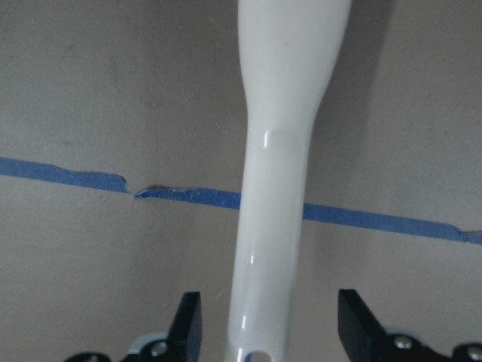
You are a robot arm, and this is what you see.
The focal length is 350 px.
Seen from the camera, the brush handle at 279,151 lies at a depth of 13 centimetres.
